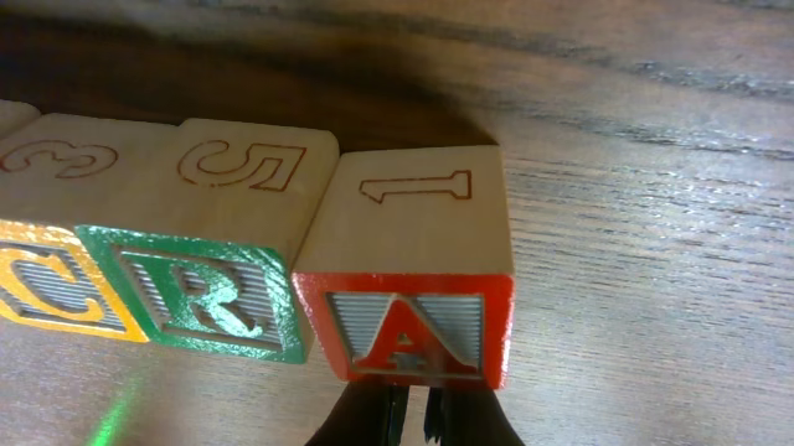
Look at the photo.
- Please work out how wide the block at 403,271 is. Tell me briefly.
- Side to side, the width of the block at 403,271 is about 2.9 cm.
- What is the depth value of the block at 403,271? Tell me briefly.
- The camera sees the block at 403,271 at a depth of 5.3 cm.
